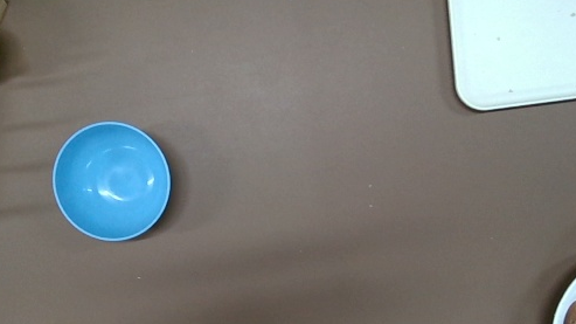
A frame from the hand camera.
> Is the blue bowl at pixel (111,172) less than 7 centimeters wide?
No
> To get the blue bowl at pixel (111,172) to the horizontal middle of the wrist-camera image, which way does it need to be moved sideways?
Right
